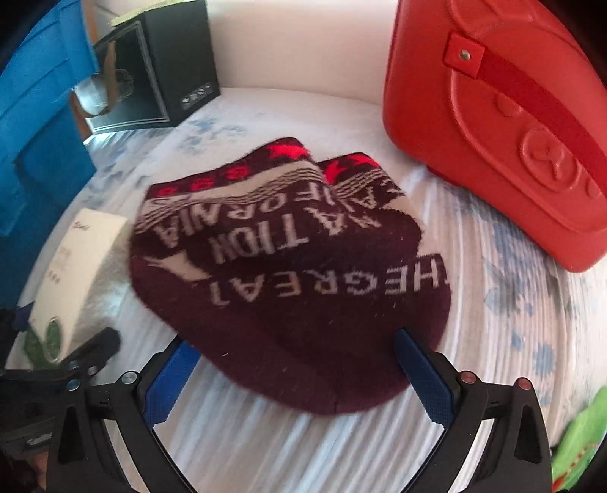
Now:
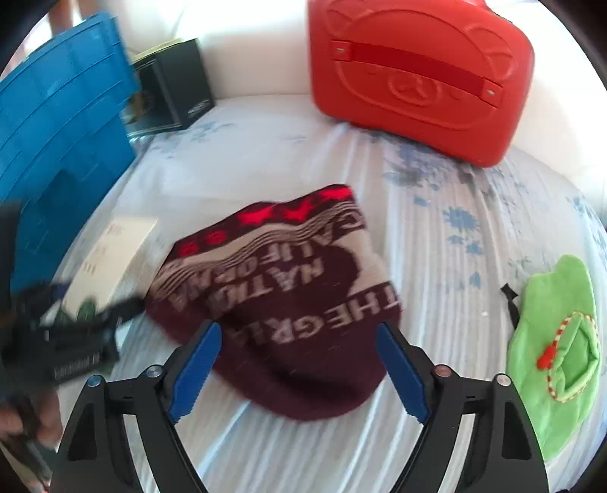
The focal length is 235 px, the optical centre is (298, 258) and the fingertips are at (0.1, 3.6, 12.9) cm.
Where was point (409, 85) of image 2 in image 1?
[546, 155]
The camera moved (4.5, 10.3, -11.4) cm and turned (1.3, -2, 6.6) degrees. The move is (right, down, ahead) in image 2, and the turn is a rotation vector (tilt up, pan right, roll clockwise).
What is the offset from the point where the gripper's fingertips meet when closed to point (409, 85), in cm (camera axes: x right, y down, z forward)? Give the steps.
In image 1: (546, 155)
Lens distortion: too large to triangulate
Depth ≈ 18.7 cm
Right of the camera ≈ 12.4 cm
Down from the camera ≈ -19.4 cm
From the fingertips = (right, down, depth) − fingertips = (12.4, -19.4, 18.7) − (0.1, 3.6, 12.9) = (12.3, -23.0, 5.8) cm
Between the fingers? no
